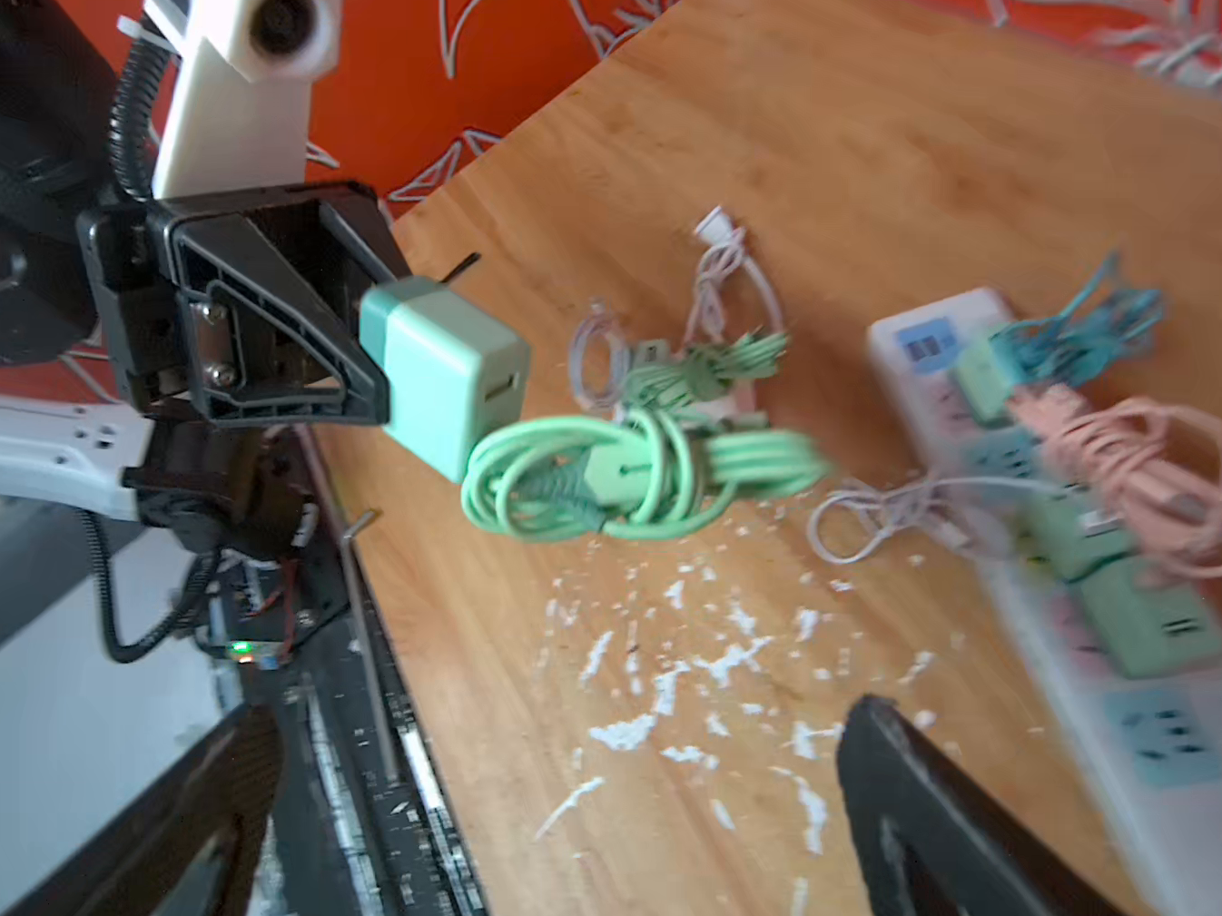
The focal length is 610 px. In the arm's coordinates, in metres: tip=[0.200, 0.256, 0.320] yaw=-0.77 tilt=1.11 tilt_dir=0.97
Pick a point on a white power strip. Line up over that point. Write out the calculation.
White power strip: pixel (1212, 809)
Spot straight below the gripper: (736, 807)
Offset right in the image ≈ 0.197 m
Offset up in the image ≈ -0.005 m
Image right, in the arm's axes = (cos(yaw), sin(yaw)) = (cos(-0.77), sin(-0.77)) = (0.718, -0.696)
Image up, in the arm's axes = (-sin(yaw), cos(yaw)) = (0.696, 0.718)
Move = offset right × image right + offset up × image up = 0.197 × (0.718, -0.696) + (-0.005) × (0.696, 0.718) = (0.138, -0.141) m
Target = tip + move = (0.200, 0.256) + (0.138, -0.141) = (0.338, 0.115) m
Distance to move = √(0.138² + (-0.141)²) = 0.197 m
Lined up before moving (within 0.02 m)? 0.197 ≥ 0.02, so no
